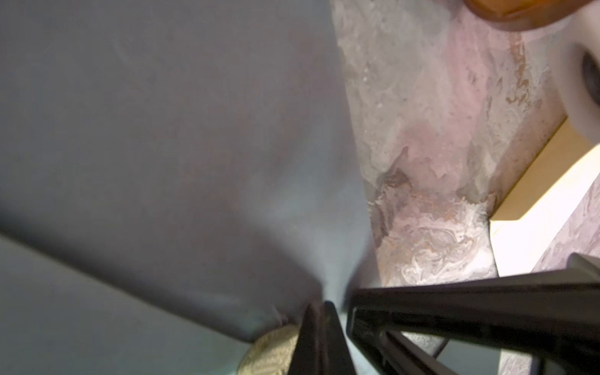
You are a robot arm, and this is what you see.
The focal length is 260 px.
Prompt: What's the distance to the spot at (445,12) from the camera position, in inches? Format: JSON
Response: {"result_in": 3.3}

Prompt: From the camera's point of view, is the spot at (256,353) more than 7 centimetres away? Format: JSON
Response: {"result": true}

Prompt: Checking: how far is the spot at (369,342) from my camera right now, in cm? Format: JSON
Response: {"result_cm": 9.8}

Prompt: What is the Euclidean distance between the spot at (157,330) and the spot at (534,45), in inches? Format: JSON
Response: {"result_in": 7.4}

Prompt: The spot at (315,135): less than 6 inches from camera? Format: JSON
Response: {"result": true}

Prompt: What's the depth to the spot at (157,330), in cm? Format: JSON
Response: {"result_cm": 7.4}

